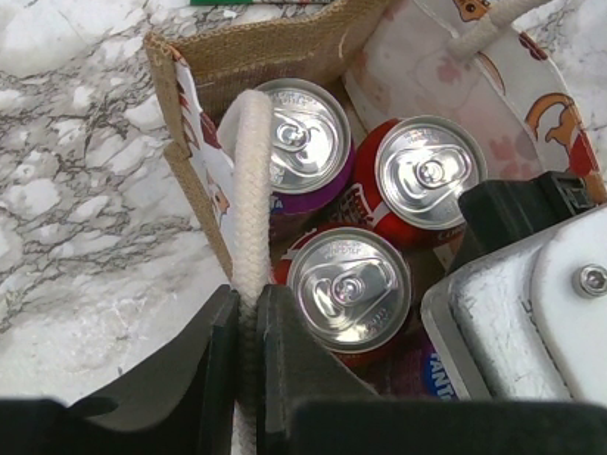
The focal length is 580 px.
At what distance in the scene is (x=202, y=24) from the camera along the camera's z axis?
0.38 meters

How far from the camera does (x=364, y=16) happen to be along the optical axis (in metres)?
0.25

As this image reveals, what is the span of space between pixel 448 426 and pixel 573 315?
0.357 ft

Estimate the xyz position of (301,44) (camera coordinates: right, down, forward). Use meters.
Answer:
(-0.001, -0.076, 0.241)

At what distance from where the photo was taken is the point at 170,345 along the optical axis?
0.10 m

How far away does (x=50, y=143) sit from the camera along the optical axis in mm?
351

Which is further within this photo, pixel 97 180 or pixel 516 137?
pixel 97 180

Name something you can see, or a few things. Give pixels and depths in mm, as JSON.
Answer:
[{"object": "purple can", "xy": [302, 134], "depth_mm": 258}]

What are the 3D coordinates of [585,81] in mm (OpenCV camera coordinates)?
(204, -106, 424)

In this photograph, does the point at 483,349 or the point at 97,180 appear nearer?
the point at 483,349

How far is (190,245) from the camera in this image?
35.5 centimetres

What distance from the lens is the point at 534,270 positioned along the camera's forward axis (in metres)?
0.13

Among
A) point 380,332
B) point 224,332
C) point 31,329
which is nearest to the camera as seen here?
point 224,332

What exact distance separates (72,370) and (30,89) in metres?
0.18

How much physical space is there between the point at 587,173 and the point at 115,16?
297 millimetres

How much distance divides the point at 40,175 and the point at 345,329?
21.9 centimetres

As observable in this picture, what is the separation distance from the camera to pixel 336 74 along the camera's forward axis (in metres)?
0.32

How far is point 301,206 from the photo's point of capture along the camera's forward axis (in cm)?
26.1
